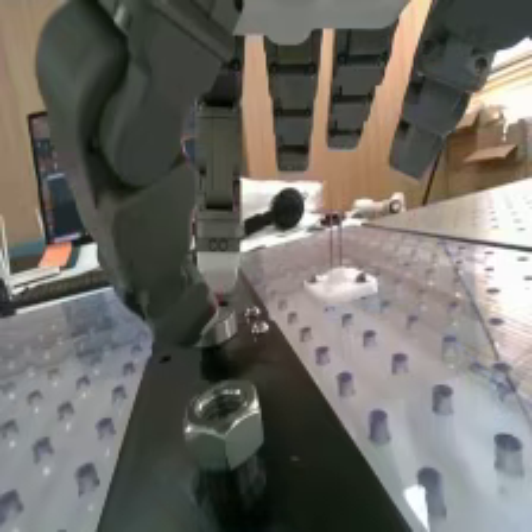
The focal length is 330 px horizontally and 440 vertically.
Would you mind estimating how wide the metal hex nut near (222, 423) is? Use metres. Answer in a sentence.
The width across the metal hex nut near (222, 423) works out to 0.018 meters.
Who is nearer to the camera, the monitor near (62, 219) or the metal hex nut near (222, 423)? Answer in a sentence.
Between the monitor near (62, 219) and the metal hex nut near (222, 423), the one closer to the camera is the metal hex nut.
